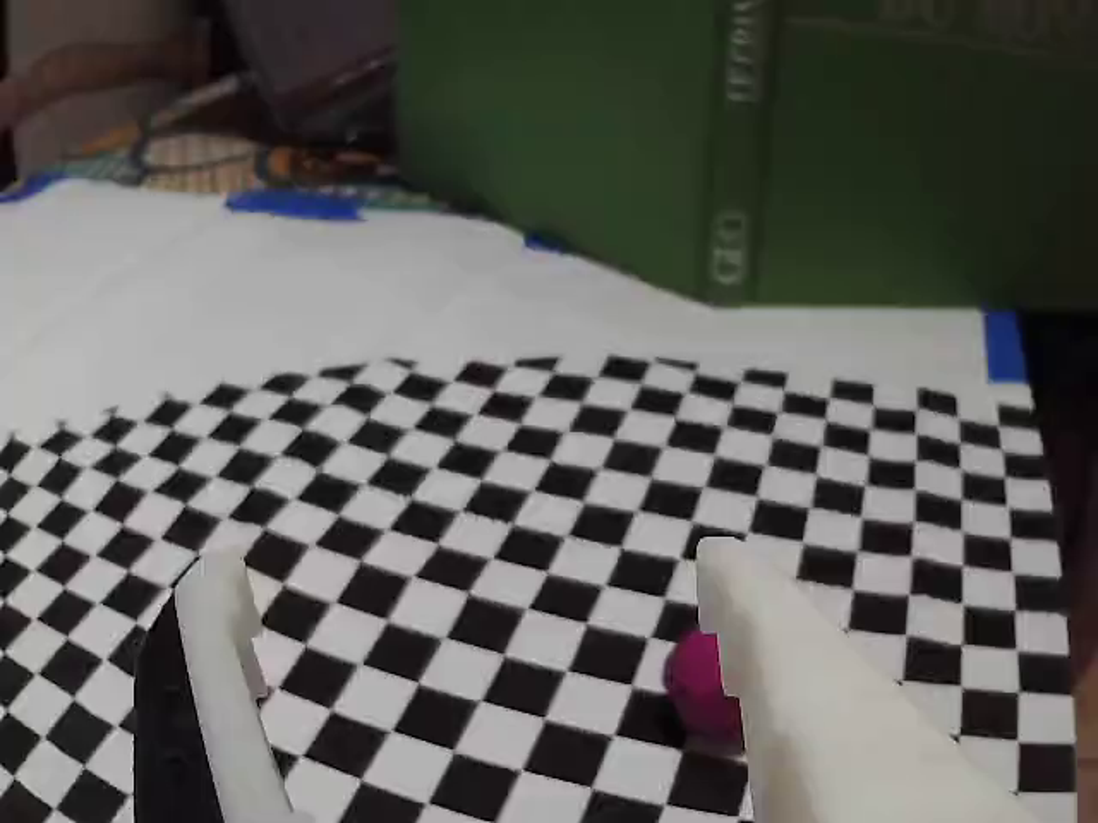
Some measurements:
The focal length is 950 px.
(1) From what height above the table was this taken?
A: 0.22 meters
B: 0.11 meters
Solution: A
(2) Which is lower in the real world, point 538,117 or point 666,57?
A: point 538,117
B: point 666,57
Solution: A
